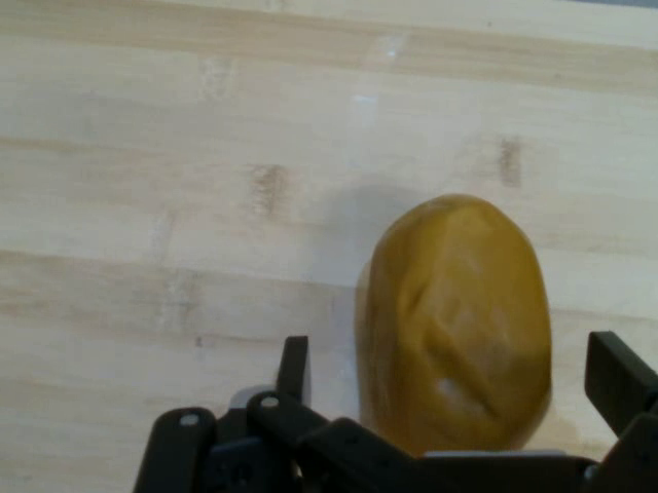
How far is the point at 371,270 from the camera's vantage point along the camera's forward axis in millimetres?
210

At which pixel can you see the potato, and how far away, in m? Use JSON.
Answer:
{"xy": [452, 318], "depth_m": 0.179}

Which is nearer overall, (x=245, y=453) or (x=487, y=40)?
(x=245, y=453)

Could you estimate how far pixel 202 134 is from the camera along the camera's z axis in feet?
0.85

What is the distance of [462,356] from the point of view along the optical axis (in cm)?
17.6

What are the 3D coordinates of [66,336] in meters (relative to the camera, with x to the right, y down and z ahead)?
(-0.098, 0.034, 0.234)

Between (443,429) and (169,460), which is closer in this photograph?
(169,460)

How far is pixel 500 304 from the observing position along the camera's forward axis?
181 mm

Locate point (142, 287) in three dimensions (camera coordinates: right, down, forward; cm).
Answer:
(-7.2, 1.6, 24.0)

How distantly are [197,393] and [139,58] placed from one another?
0.481ft

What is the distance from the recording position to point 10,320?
0.23 meters

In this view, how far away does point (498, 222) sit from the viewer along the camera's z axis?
191 mm

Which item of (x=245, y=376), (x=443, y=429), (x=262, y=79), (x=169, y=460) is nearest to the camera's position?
(x=169, y=460)

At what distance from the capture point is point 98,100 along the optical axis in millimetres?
265

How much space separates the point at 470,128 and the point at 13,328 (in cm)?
19.6

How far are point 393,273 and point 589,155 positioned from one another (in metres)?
0.12

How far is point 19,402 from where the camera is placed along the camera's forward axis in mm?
226

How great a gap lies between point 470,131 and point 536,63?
0.148 feet
